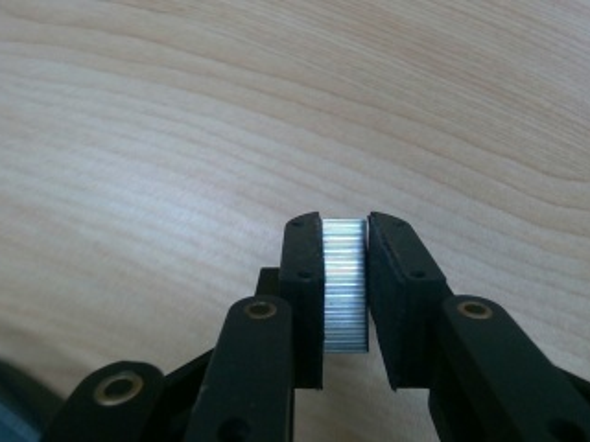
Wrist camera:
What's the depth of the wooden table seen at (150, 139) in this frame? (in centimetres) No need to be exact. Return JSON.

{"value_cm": 14}

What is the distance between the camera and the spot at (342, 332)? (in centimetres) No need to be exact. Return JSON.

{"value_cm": 10}

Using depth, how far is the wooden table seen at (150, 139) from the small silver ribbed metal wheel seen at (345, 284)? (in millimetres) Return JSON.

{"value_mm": 85}

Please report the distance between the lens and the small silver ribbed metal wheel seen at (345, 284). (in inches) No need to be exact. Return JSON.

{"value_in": 4}

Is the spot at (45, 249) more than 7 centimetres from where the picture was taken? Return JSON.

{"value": true}

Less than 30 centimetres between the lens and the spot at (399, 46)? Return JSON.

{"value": true}

